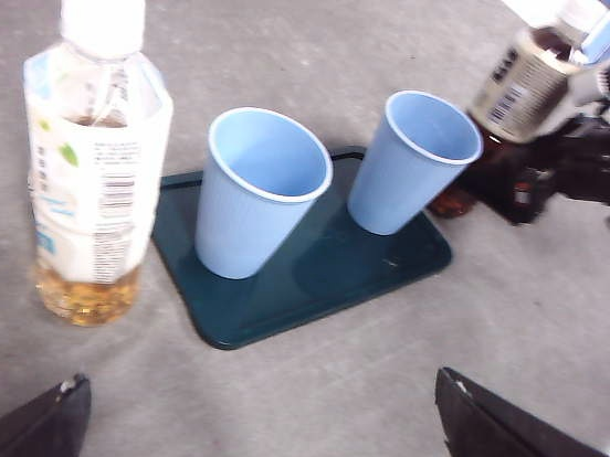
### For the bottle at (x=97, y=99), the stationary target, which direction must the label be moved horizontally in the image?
left

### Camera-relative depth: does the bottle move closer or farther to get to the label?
farther

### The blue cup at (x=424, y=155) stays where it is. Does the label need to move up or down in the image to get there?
down

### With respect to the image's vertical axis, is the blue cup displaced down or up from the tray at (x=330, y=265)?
up

